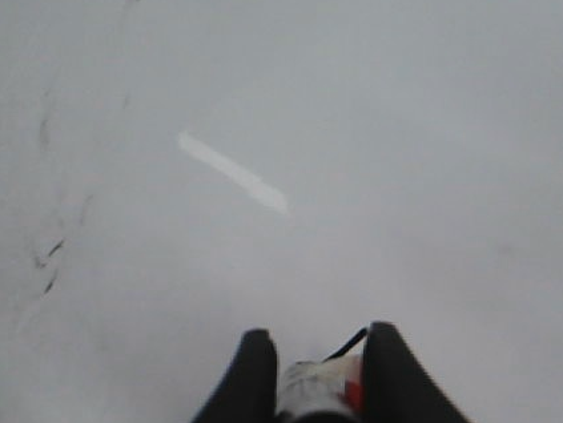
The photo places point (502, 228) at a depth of 21.0 centimeters.
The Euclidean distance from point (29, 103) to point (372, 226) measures 16.6 centimeters.
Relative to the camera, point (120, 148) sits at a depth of 27.2 centimeters.
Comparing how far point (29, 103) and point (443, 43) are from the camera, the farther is point (29, 103).
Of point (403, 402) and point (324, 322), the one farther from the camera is point (324, 322).
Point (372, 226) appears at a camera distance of 22.7 centimeters.
